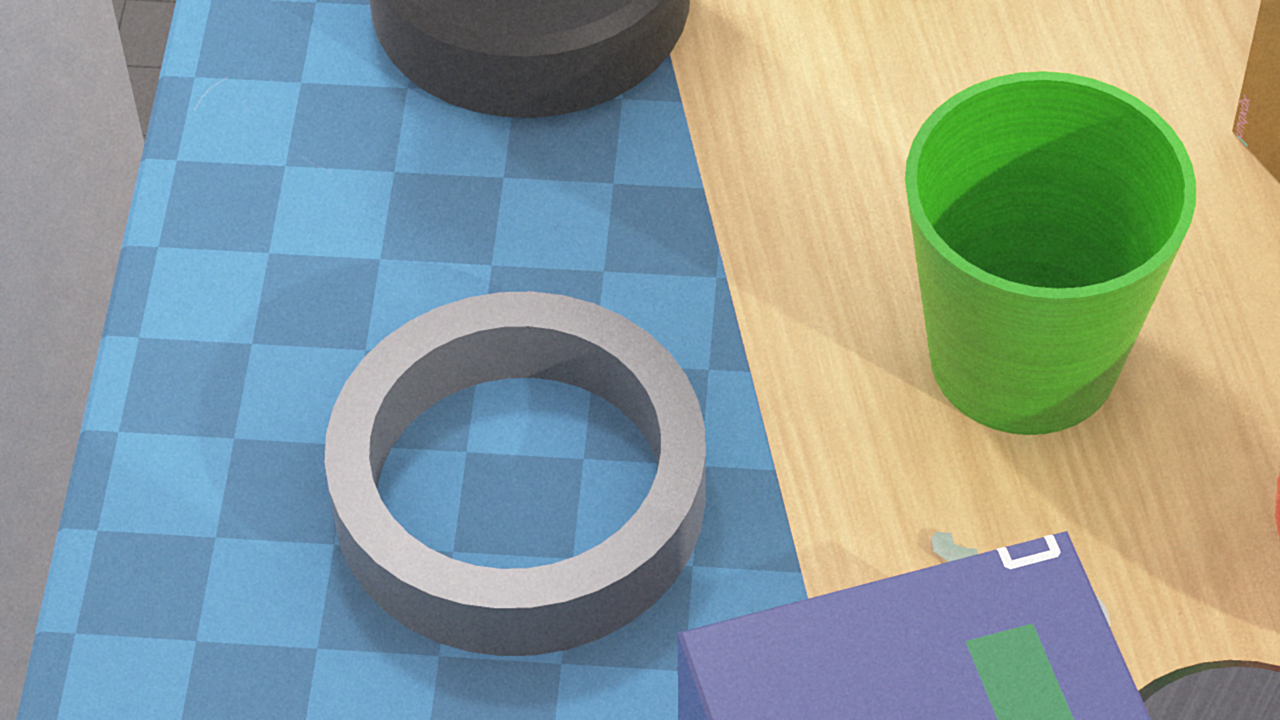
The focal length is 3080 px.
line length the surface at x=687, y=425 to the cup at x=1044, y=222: 4.6 inches
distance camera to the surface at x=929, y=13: 36.1 inches
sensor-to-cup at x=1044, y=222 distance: 32.9 inches
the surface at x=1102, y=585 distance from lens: 31.5 inches
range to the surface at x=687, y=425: 31.6 inches
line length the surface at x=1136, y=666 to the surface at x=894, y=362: 4.4 inches
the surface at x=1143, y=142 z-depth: 31.4 inches
